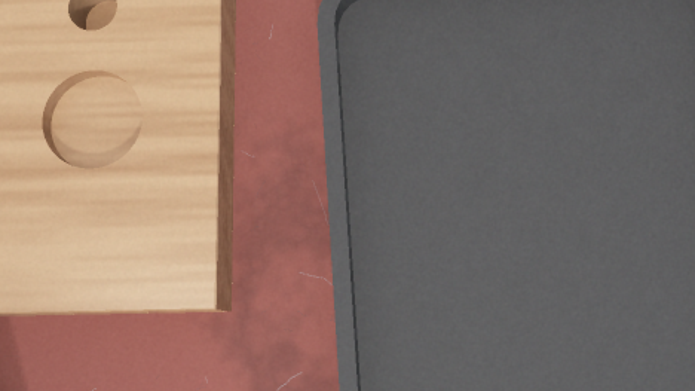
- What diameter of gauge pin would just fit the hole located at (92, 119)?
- Roughly 3 cm.
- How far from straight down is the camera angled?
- Roughly 10 deg.
